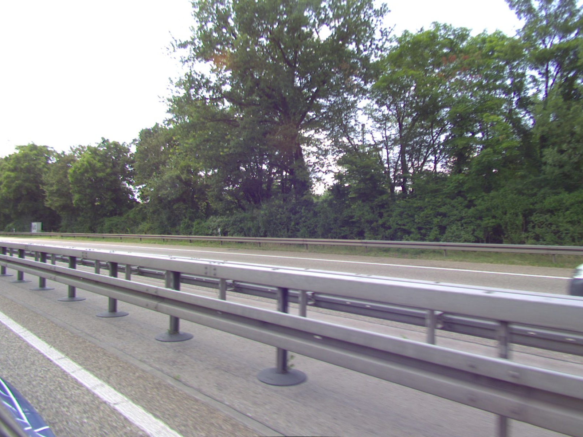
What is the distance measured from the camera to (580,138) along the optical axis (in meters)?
14.4

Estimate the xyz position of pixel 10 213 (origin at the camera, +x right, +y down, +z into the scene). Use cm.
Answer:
(-4996, -76, 6596)

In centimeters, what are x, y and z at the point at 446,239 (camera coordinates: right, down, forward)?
(773, 101, 1792)

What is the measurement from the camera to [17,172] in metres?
58.6

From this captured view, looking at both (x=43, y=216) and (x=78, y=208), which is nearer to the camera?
(x=78, y=208)

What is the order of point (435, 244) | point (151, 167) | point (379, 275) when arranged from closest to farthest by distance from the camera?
point (379, 275) < point (435, 244) < point (151, 167)

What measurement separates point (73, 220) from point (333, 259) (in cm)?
4569

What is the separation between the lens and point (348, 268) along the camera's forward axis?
14276 millimetres

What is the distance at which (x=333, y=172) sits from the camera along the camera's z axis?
23.5m

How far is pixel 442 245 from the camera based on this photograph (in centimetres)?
1585

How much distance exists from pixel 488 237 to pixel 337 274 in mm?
8880

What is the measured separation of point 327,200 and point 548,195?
40.2 ft

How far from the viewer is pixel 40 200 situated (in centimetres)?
6168

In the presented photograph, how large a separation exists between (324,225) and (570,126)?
13.6 metres

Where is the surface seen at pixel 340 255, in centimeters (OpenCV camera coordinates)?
(264, 194, 1930)

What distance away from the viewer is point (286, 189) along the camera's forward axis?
37384 millimetres

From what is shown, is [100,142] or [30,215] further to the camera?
[30,215]

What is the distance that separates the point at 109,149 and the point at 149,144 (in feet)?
33.6

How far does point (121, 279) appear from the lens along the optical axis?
12.8m

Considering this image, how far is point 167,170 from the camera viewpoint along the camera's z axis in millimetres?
39803

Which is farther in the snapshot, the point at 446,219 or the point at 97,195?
the point at 97,195

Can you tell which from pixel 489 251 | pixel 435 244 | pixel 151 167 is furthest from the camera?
pixel 151 167

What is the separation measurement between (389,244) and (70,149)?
5149cm
